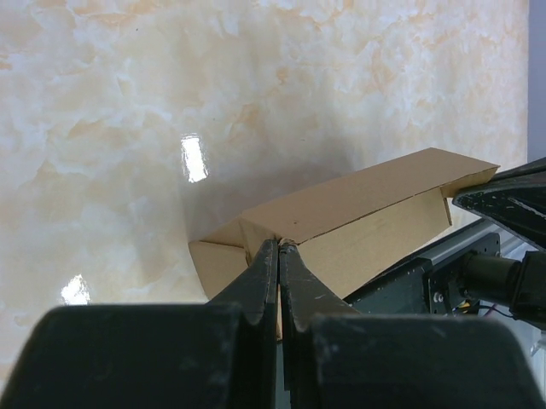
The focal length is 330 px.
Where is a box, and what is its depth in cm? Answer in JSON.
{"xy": [344, 249], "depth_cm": 19.9}
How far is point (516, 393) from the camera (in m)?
0.029
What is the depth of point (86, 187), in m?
0.202
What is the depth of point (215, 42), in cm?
24.1
